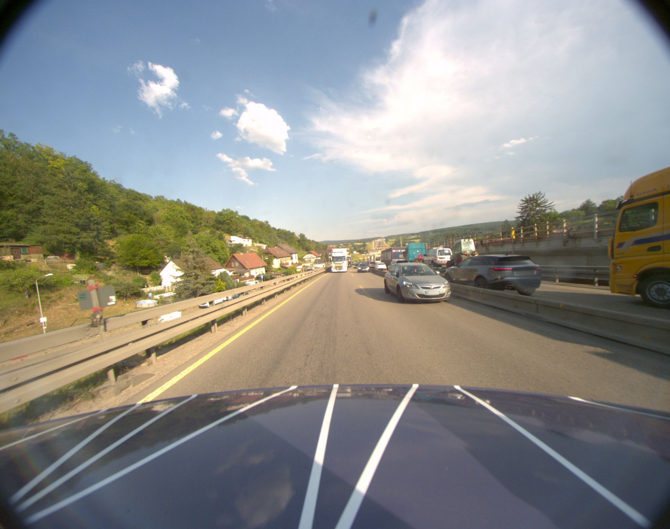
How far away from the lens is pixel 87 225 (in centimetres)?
4701

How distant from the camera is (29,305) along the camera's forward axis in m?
30.7

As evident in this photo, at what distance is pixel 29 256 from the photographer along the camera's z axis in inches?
1598

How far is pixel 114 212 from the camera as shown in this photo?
67.9m

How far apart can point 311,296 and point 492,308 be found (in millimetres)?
7913

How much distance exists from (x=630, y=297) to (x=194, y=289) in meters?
49.1

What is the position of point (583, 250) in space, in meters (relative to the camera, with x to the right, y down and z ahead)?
(17.32, -1.16, 16.47)

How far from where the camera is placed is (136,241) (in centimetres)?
4973

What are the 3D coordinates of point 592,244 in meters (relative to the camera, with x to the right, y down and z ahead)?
(17.27, -1.50, 15.83)

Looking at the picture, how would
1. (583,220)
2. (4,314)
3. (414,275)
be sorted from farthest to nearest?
(4,314) > (583,220) > (414,275)

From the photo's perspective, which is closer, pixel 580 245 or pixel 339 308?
pixel 339 308

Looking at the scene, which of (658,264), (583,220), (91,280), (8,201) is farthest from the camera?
(8,201)

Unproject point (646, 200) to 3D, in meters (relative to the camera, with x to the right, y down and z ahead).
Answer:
(8.60, -1.86, 6.53)

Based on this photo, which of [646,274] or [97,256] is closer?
[646,274]

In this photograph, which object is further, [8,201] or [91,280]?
[8,201]

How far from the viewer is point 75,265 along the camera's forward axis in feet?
139

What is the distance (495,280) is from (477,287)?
134cm

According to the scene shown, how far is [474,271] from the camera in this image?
9.83m

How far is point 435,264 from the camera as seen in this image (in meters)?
21.8

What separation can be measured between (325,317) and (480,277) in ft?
21.5

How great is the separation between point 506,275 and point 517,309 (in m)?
2.39

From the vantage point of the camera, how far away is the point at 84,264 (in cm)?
4307

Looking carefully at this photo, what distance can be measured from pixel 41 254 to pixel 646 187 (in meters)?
71.2
